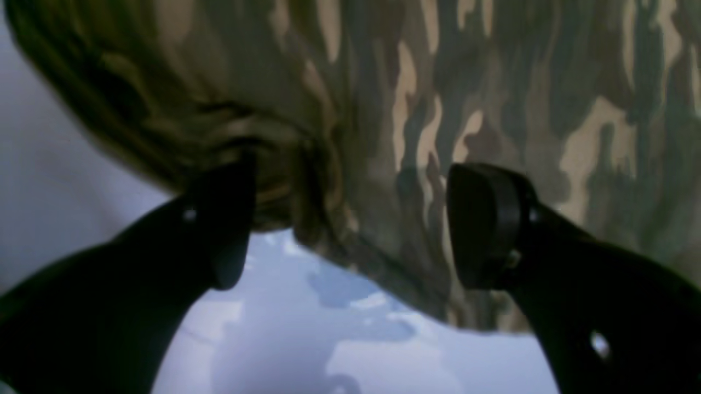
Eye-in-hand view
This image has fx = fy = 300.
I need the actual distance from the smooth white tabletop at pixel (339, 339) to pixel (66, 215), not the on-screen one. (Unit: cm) roughly 20cm
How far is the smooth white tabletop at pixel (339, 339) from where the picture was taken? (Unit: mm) roughly 207mm
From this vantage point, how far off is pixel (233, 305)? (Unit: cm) roughly 20cm
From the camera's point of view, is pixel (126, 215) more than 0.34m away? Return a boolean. false
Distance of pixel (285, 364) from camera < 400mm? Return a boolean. true
